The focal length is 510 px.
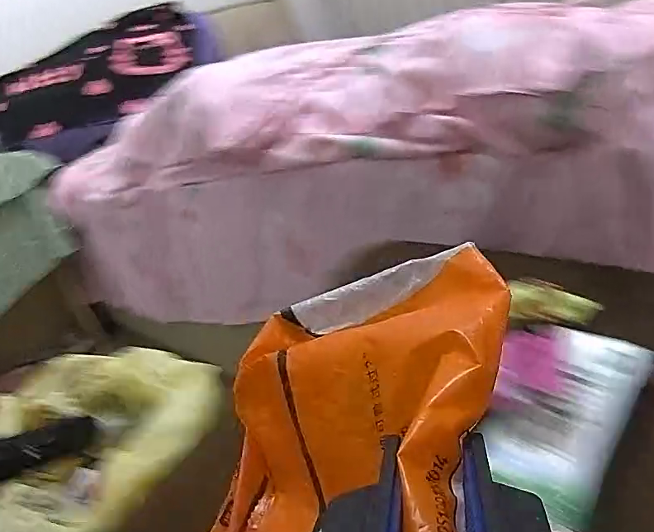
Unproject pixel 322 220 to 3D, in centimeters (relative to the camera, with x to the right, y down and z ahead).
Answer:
(-0.7, -6.2, 69.5)

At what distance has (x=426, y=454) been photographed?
0.335ft

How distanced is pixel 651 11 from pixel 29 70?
82.53 inches

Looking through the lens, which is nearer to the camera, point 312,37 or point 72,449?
point 72,449

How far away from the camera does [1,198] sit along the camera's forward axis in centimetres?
142.5

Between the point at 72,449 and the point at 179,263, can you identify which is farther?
the point at 179,263

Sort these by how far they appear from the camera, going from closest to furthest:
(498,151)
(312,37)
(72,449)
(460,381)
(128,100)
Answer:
(460,381)
(72,449)
(498,151)
(128,100)
(312,37)

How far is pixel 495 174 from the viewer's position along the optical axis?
0.48 metres

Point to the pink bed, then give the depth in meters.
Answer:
(431, 141), 0.519 meters

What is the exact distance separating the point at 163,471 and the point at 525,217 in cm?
39.2

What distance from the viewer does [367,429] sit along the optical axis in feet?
0.41

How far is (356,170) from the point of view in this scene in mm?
609

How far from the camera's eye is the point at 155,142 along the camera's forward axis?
3.165 feet

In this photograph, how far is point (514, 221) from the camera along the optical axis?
1.590 ft

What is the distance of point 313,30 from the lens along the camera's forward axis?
2.71m

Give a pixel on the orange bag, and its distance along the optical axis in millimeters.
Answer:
(366,396), 127 millimeters

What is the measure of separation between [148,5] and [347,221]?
2043 mm

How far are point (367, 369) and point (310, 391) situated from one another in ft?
0.06

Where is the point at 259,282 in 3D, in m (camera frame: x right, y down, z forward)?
(-0.119, 0.028, 0.897)
